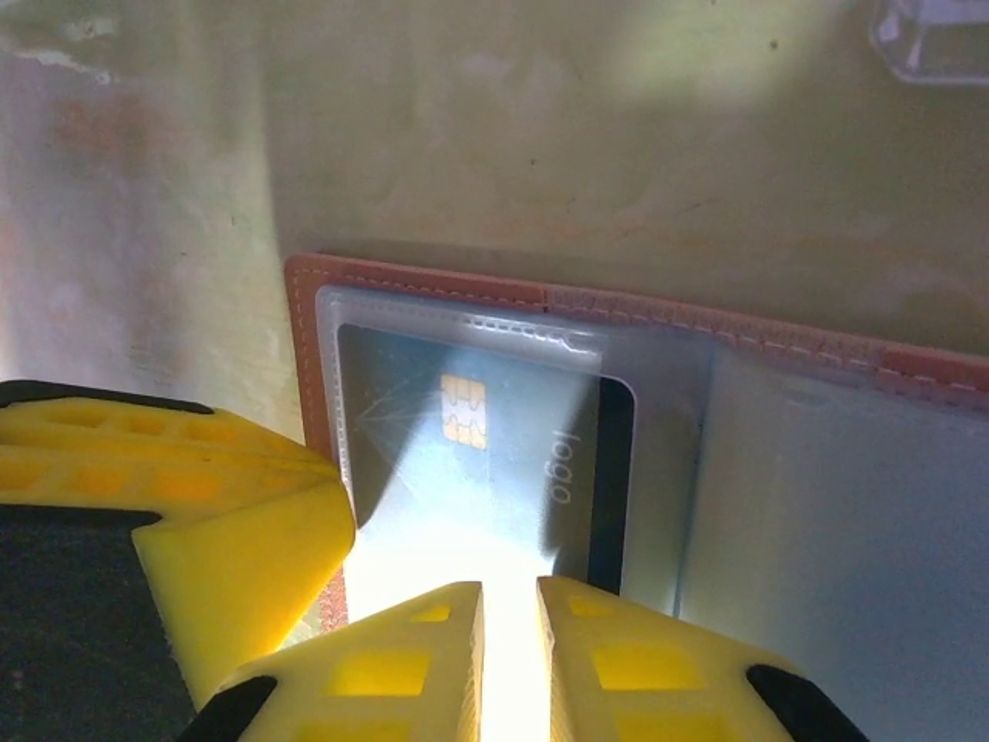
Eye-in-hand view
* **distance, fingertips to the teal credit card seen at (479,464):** 2.3cm
